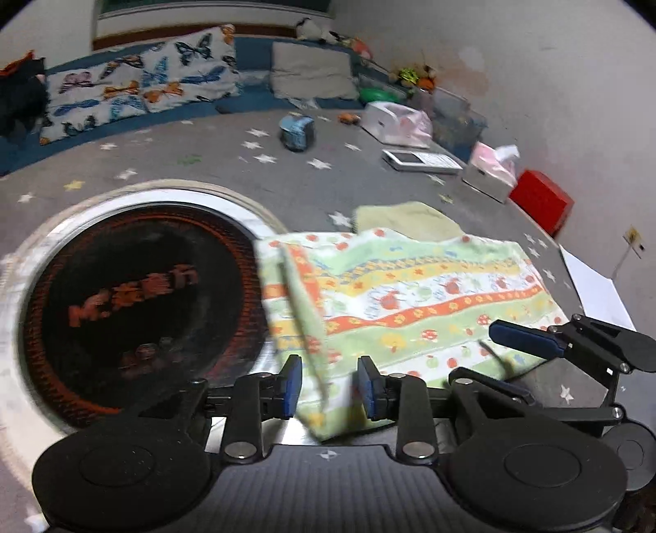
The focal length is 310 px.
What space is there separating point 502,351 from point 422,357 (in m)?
0.08

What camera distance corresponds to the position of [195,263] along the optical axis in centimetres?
23.5

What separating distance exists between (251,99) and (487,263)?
66.42 inches

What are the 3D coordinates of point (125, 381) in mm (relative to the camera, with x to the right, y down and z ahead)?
(-132, 60, 159)

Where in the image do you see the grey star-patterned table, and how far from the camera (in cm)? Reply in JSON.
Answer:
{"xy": [287, 181], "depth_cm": 33.7}

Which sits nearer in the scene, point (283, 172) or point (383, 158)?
point (283, 172)

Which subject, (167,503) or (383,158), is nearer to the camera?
(167,503)

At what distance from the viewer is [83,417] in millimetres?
133

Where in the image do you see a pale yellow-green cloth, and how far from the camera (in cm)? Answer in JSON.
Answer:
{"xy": [406, 222], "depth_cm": 30.9}

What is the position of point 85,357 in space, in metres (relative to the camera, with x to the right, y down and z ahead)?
(-0.170, 0.047, 0.158)

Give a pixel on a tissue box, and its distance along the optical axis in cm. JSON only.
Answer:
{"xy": [492, 172], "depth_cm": 43.8}

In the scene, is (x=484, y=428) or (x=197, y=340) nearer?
(x=484, y=428)

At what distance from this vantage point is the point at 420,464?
2.25 inches

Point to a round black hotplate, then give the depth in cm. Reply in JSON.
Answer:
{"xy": [135, 308], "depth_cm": 19.5}

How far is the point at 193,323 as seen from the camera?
200mm

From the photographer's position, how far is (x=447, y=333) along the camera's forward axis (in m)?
0.21

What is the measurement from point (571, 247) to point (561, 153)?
0.52 metres

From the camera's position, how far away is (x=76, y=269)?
198mm

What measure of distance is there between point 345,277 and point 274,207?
0.387 feet

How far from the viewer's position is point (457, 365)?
19.4 centimetres

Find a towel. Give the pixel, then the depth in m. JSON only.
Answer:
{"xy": [410, 295], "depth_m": 0.228}

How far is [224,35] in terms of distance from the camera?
1210 mm
